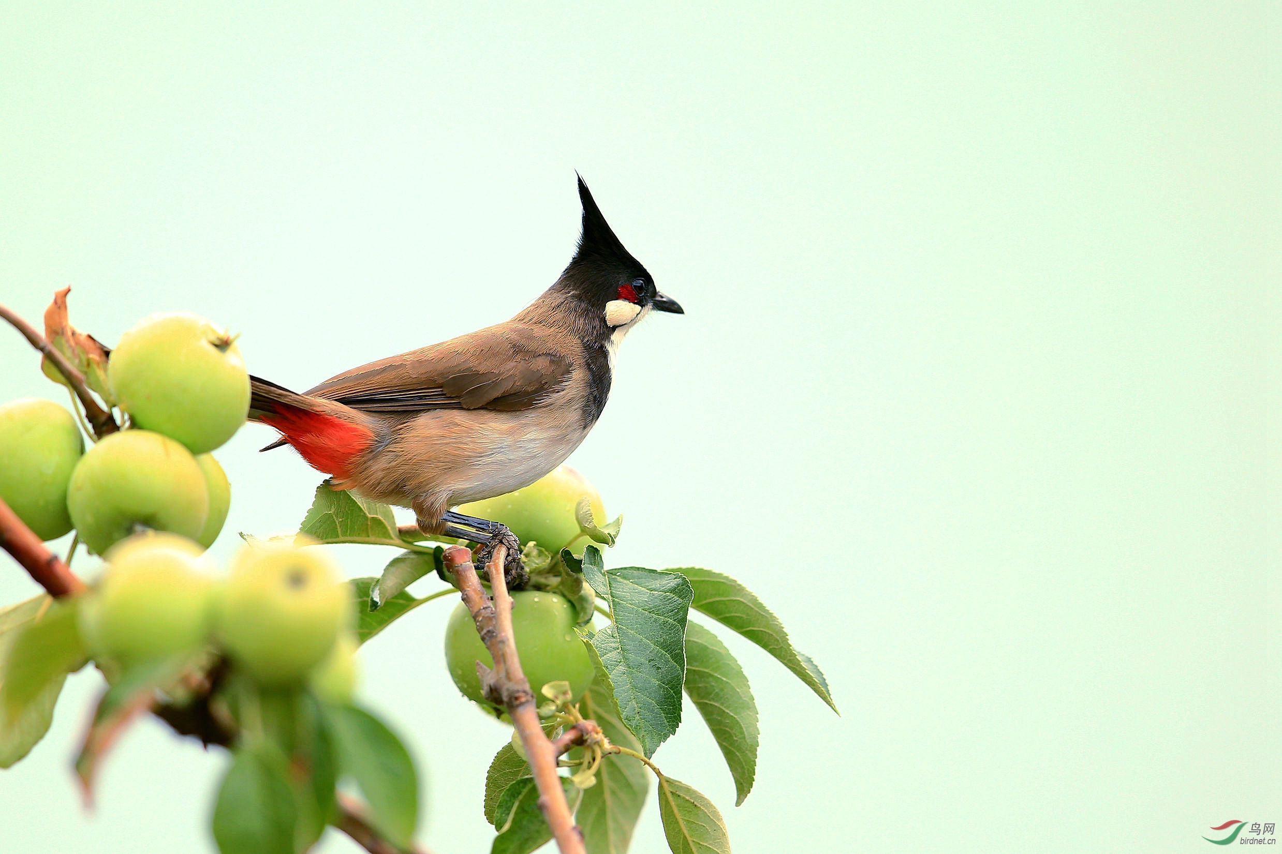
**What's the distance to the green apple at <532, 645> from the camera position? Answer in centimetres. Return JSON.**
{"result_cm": 45.1}

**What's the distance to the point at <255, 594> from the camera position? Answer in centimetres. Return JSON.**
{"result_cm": 28.9}

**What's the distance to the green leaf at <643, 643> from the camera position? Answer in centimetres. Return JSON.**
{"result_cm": 42.0}

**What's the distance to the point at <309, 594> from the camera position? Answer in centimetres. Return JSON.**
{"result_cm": 28.9}

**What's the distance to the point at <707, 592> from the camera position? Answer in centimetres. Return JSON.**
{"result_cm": 47.8}

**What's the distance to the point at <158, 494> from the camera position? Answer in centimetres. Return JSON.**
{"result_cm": 32.8}

